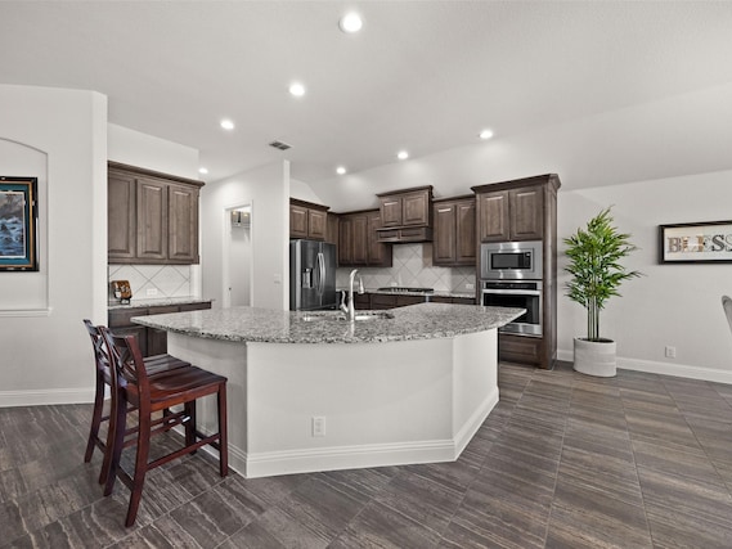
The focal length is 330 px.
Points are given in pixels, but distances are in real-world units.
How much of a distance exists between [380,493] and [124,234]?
3679 millimetres

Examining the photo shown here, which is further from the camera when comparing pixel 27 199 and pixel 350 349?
pixel 27 199

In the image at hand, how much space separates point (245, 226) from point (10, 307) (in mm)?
4358

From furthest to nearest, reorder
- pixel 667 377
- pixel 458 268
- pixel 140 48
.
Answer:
pixel 458 268, pixel 667 377, pixel 140 48

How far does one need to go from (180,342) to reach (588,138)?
4.53 m

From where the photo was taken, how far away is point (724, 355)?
3.73 m

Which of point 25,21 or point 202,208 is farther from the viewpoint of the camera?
point 202,208

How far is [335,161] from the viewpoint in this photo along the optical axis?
490 centimetres

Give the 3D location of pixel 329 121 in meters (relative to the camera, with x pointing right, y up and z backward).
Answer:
(-0.40, 1.67, -3.61)

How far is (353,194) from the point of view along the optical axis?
19.5 feet

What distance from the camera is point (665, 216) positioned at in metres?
4.01

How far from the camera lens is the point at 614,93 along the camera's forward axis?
10.0ft

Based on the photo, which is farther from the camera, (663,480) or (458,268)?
(458,268)

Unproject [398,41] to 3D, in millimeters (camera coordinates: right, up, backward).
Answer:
(223, 1653, -2359)

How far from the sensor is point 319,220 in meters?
5.87

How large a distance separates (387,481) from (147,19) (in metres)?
3.29

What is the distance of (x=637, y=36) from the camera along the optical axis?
234 cm

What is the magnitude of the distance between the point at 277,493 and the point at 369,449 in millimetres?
583

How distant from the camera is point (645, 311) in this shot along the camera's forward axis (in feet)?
13.6

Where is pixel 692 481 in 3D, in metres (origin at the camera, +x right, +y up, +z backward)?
(1.89, -1.20, -1.98)

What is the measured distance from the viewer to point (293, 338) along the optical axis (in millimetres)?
1702

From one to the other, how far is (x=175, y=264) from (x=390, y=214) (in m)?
3.23

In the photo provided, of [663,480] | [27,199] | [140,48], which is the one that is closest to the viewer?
[663,480]
